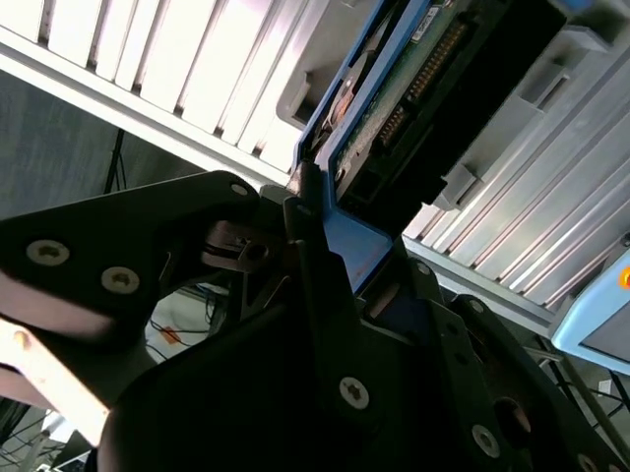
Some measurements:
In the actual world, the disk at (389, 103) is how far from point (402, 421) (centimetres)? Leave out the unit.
8.8
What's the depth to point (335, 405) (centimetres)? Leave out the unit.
6.0
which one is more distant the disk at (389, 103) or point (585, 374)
point (585, 374)
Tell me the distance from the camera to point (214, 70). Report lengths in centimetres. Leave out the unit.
33.7
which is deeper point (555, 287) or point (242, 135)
point (555, 287)
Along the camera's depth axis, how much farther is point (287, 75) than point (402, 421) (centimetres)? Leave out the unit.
26.9
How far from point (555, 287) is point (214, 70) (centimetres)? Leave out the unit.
44.8
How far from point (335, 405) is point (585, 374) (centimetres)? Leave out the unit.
216.1
